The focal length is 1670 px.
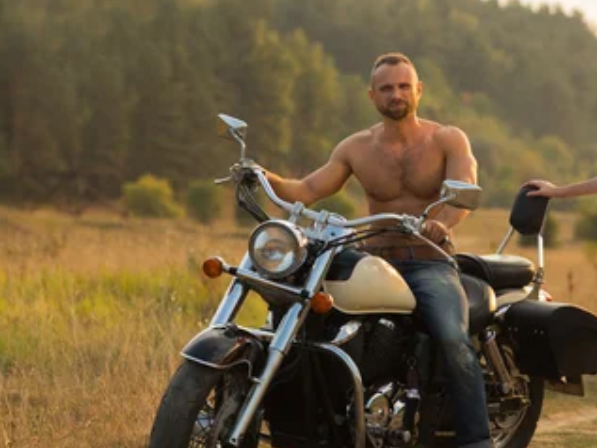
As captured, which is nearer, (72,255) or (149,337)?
(149,337)

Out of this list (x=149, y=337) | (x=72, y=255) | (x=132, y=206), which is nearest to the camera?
(x=149, y=337)

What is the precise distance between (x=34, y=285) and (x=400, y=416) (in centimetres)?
1041

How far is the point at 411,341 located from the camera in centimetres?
810

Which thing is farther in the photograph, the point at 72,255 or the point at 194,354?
the point at 72,255

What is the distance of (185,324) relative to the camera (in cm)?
1425

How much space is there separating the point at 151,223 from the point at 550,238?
15556 mm

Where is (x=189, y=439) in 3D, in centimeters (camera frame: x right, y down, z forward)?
(-47, 93, 717)

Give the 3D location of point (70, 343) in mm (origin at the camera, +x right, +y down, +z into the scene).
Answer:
(-1714, 899, 12546)

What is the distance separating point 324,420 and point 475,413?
2.83 feet

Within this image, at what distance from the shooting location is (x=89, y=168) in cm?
7529

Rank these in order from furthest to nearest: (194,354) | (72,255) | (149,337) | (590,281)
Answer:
(590,281) > (72,255) > (149,337) > (194,354)

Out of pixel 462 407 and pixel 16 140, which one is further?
pixel 16 140

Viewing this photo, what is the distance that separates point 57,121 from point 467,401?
70466 millimetres

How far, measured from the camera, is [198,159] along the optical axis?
78896 millimetres

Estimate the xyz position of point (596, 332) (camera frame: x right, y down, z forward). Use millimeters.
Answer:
(1573, 573, 8840)

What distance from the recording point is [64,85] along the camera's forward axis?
77.7 meters

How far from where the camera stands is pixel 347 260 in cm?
777

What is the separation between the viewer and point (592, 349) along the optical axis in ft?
29.0

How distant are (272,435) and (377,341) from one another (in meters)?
0.67

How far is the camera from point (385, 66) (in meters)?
8.26

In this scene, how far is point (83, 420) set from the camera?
10014 millimetres

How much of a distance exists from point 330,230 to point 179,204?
63526mm
